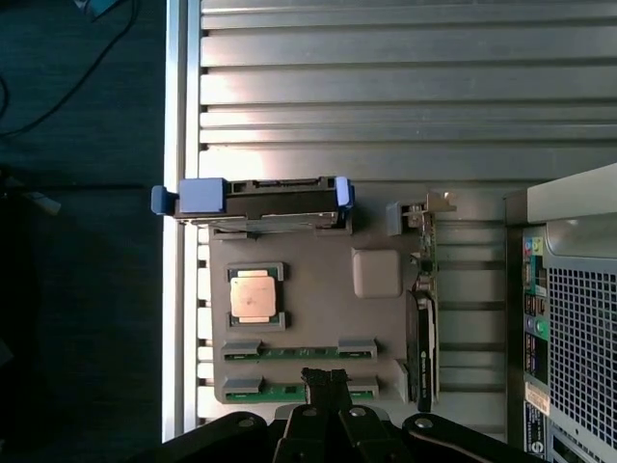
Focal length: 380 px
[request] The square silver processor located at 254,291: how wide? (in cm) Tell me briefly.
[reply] Somewhere near 4.3 centimetres.
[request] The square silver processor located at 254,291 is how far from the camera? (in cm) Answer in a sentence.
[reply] I'd estimate 36.1 centimetres.
